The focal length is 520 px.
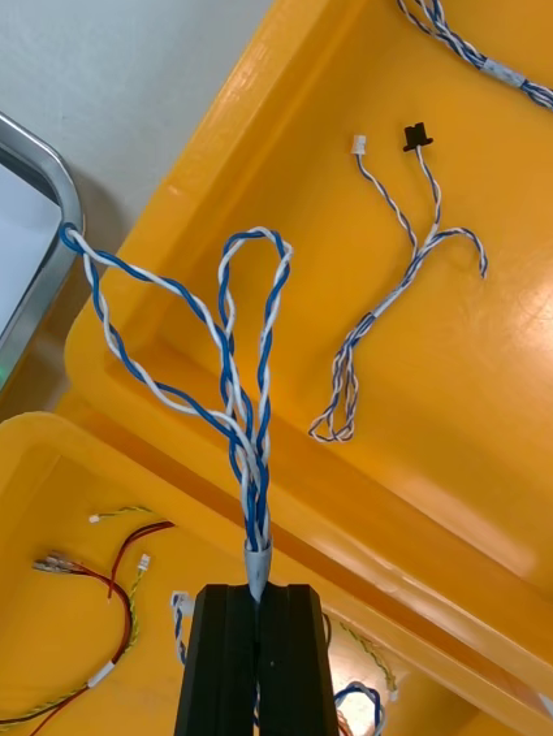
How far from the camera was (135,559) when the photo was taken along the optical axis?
30.1cm

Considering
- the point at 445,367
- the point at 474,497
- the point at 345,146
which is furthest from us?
the point at 474,497

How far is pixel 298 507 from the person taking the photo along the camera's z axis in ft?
0.72

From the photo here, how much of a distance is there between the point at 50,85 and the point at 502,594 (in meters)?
0.34

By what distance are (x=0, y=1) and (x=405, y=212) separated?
0.21 meters

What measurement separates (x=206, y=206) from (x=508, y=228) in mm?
148

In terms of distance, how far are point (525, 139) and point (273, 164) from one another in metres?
0.12

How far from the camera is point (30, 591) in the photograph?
0.31 m

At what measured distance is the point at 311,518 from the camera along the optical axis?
22.1 centimetres

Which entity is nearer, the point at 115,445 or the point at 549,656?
the point at 115,445

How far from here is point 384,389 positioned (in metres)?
0.27

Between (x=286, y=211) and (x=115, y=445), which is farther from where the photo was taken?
(x=286, y=211)

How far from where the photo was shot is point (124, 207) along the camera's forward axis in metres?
0.25

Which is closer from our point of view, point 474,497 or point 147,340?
point 147,340

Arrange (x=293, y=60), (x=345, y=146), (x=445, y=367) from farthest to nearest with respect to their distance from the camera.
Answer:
1. (x=445, y=367)
2. (x=345, y=146)
3. (x=293, y=60)

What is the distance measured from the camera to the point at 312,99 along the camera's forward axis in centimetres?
23.3

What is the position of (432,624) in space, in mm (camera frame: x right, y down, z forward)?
(72, 119, 242)

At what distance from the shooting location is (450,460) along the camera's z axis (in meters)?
0.28

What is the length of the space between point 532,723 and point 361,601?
104 millimetres

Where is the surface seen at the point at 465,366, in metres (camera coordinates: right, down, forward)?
(0.096, -0.001, 0.266)

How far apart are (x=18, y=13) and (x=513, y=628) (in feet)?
1.21

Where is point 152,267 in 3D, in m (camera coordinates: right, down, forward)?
(-0.047, -0.038, 0.192)

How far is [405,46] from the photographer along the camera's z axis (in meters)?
0.23
